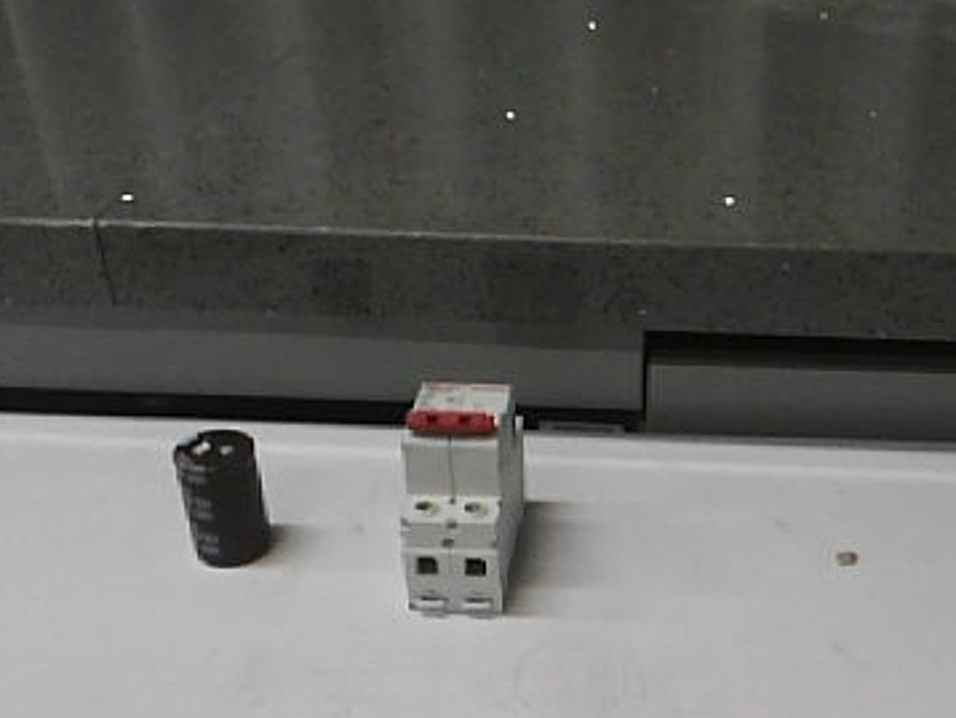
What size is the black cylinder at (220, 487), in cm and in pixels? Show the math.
Real size: about 5.2 cm
Endpoints: (209, 430), (235, 564)
Apparent size = sqrt((235 - 209)^2 + (564 - 430)^2) = 136 px
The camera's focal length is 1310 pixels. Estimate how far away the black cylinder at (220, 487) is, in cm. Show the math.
Depth = focal length * real size / apparent size = 1310 * 5.2 / 136 = 50.1 cm
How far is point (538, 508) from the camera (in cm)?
55.0
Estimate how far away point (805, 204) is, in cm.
56.7
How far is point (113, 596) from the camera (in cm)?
50.0
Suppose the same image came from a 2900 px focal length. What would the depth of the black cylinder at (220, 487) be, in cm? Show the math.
Depth = focal length * real size / apparent size = 2900 * 5.2 / 136 = 110.9 cm
